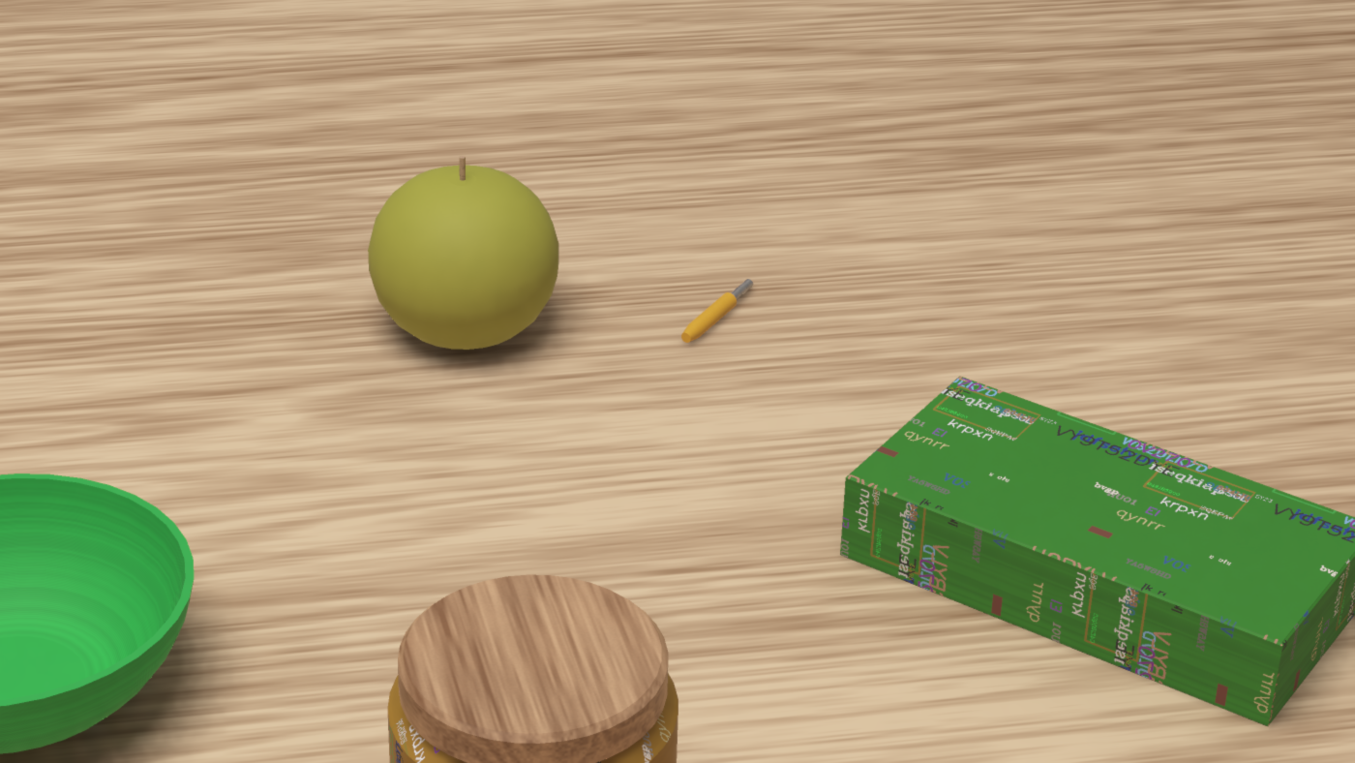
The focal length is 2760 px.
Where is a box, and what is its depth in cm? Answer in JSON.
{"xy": [1107, 546], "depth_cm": 98.7}
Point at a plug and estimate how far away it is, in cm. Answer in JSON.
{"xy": [714, 313], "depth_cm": 117.7}
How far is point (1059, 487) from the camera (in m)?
1.018
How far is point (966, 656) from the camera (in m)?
0.990
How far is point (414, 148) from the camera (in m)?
1.311
